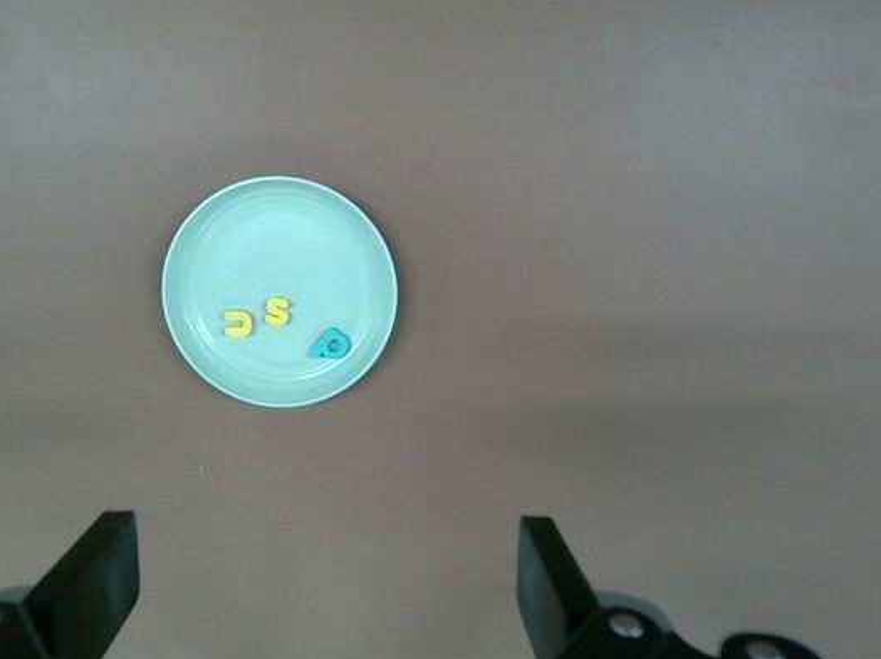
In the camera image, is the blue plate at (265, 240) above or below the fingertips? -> above
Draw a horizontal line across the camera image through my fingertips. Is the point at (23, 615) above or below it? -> below
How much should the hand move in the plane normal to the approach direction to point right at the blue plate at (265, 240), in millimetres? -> left 81, then up 60
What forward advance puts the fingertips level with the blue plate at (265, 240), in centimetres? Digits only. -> 40.8
